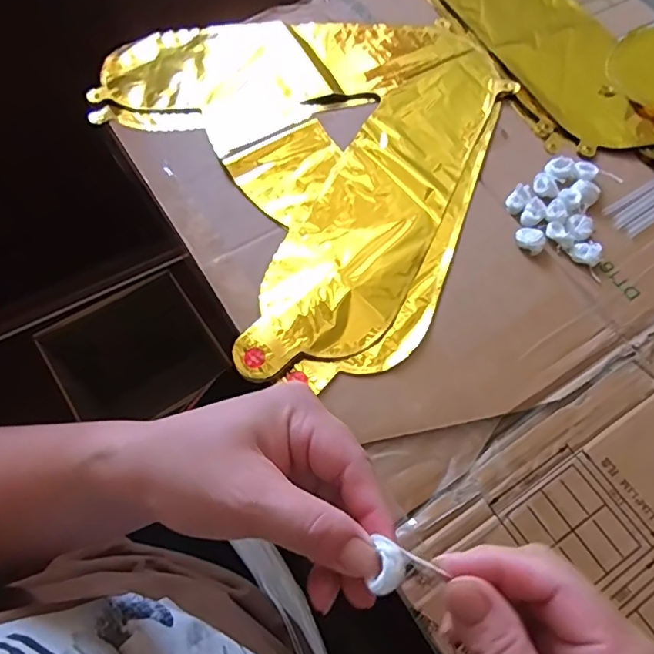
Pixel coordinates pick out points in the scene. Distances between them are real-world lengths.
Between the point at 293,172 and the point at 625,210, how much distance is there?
0.970 ft

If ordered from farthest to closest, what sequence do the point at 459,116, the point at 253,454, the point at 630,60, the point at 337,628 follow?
the point at 337,628, the point at 630,60, the point at 459,116, the point at 253,454

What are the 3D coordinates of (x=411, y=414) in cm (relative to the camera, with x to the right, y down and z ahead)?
(6.1, 6.3, 38.3)

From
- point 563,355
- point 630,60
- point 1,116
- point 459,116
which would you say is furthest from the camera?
point 1,116

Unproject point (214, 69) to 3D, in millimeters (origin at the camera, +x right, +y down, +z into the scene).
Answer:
(-114, -261, 557)

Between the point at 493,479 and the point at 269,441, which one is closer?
the point at 269,441

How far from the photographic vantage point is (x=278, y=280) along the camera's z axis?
42.7 cm

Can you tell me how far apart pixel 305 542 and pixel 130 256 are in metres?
1.243

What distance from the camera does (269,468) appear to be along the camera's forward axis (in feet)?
0.693

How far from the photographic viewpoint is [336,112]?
522 mm

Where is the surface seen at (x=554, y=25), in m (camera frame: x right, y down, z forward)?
(0.245, -0.324, 0.586)

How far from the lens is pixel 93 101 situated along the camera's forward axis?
1.747 ft

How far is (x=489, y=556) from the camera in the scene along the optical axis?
7.62 inches

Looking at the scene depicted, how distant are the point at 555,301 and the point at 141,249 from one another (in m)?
1.107

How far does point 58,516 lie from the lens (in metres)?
0.250

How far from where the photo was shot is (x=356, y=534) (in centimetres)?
20.3

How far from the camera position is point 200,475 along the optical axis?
8.16 inches

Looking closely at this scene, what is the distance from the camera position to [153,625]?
0.305m

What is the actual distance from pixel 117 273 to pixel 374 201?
39.95 inches

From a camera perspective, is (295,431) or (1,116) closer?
(295,431)

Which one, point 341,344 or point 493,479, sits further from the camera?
point 341,344

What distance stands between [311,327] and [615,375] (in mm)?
233

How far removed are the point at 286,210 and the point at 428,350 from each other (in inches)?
6.80
